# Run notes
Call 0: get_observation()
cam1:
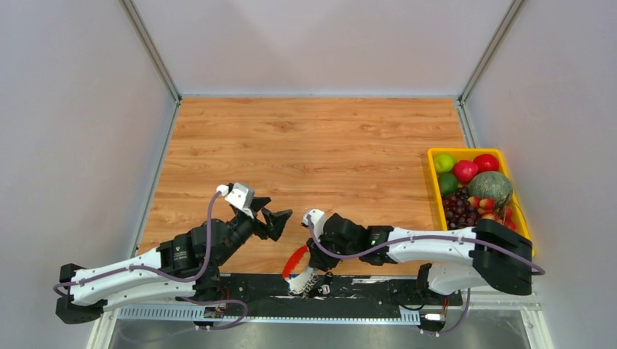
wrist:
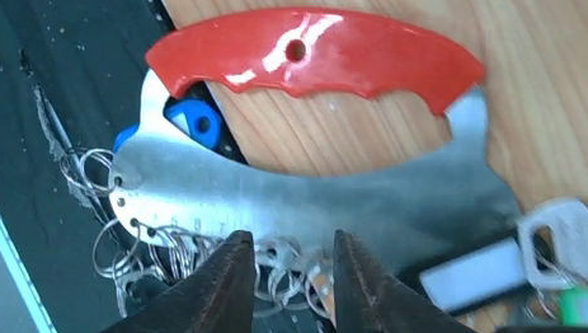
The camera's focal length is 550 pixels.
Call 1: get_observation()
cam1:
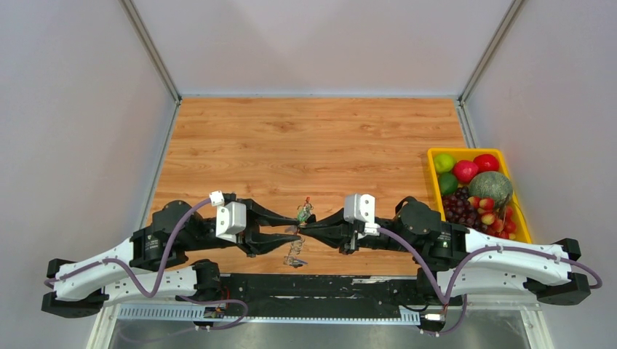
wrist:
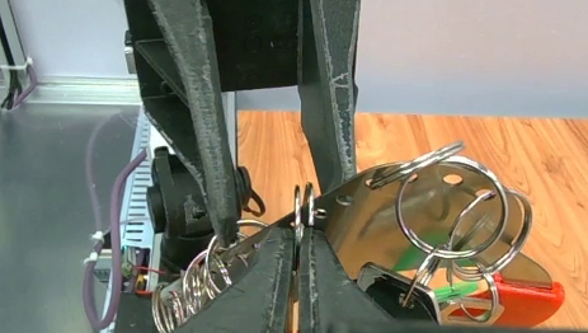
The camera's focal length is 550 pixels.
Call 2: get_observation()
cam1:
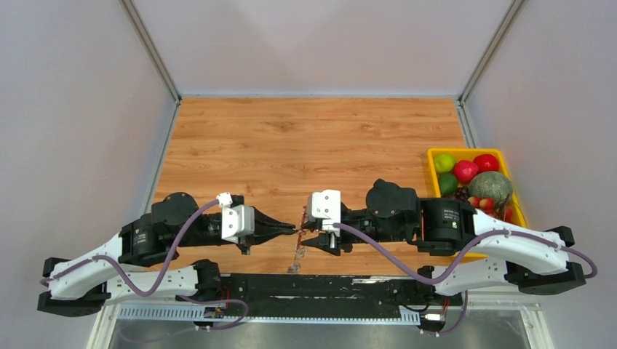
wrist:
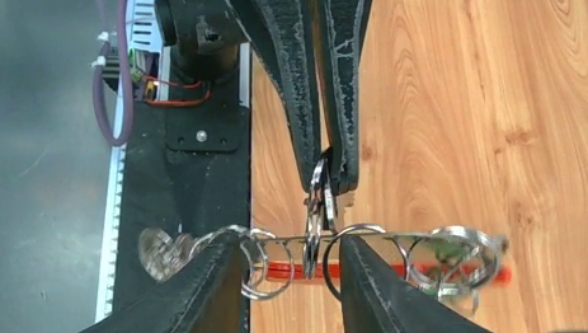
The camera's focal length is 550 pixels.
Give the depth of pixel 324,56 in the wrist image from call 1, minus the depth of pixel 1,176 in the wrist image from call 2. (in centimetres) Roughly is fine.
-35 cm
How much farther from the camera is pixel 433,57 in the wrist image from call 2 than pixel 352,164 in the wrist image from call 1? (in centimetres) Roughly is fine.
46 cm
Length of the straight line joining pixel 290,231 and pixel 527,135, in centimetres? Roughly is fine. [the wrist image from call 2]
about 28 cm
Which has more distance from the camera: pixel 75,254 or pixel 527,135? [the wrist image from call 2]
pixel 527,135
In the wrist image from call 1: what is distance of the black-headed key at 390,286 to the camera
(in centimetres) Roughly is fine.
about 13 cm
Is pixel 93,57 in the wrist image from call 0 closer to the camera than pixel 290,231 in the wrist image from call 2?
yes
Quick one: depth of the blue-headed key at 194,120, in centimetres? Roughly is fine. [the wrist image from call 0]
about 20 cm
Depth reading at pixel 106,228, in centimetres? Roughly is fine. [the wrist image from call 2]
about 49 cm
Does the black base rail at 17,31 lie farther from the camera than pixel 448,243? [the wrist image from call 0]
yes
